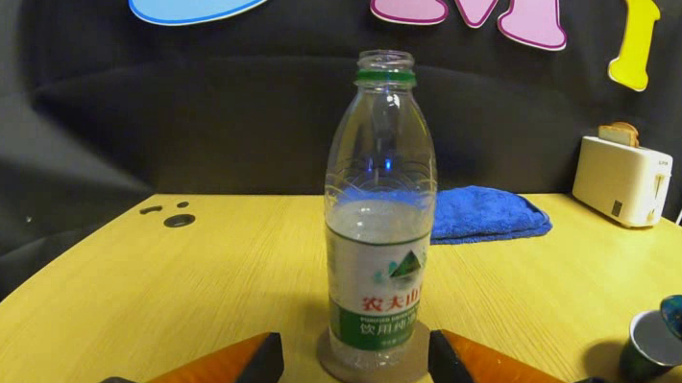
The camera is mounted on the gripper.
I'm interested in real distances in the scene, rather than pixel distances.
- What is the distance between the spot at (427, 324) and the spot at (301, 54), measured point to point? Spell it out.
- Forty-one centimetres
- Which is the more distant of the spot at (301, 54) and the spot at (215, 145)?
- The spot at (215, 145)
- Measure the straight-line distance from the spot at (605, 207) to the spot at (535, 382). Spell it out.
- Fifty-seven centimetres
- The spot at (427, 324) closer than 10 centimetres to the lens? Answer yes or no.
- No
- From this vantage point, how far off is the spot at (523, 31)? Spell it out.
- Thirty-eight centimetres
- Can you tell me which is farther away, the spot at (447, 155) or the spot at (535, 382)?
- The spot at (447, 155)
- depth from camera for the spot at (605, 207)
Spell it out.
- Forty-four centimetres
